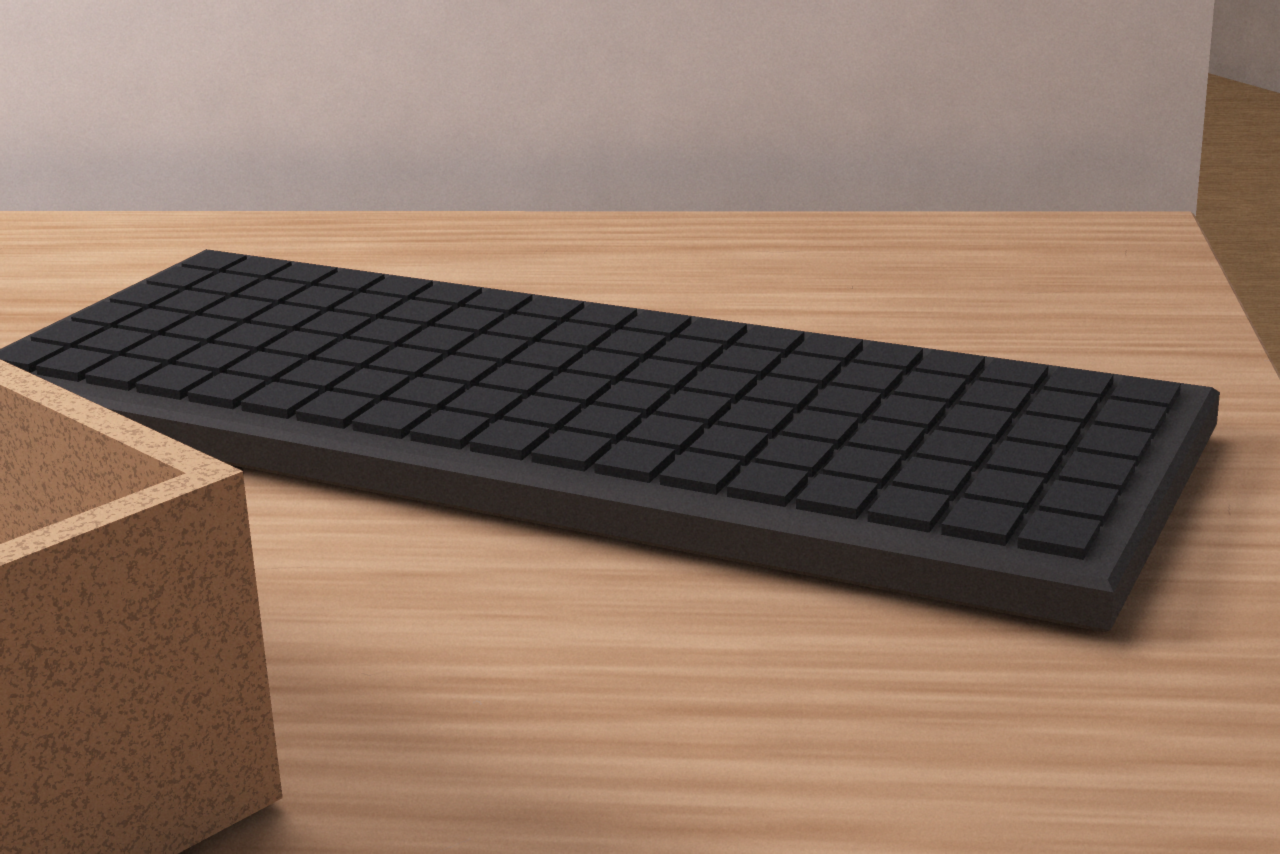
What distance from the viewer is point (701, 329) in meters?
0.605

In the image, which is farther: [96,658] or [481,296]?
[481,296]

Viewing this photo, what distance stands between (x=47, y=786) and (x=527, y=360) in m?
0.250

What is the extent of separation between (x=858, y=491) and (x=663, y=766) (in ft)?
0.353

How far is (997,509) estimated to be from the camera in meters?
0.484

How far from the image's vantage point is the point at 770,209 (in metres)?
0.836

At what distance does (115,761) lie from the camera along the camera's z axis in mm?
374

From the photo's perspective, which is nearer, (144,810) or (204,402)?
(144,810)

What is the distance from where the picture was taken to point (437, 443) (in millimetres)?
537

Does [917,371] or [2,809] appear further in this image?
[917,371]

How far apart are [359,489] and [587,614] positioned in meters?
0.096

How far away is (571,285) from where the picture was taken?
705mm

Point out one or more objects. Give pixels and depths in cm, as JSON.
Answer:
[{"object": "keyboard", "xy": [656, 426], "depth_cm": 53.7}]

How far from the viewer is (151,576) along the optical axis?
369mm

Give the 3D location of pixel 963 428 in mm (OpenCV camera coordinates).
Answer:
(88, 0, 530)

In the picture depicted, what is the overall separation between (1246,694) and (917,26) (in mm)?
425

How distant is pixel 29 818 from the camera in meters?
0.363

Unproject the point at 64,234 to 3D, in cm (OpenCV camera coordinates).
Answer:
(-22.9, -7.7, 77.9)
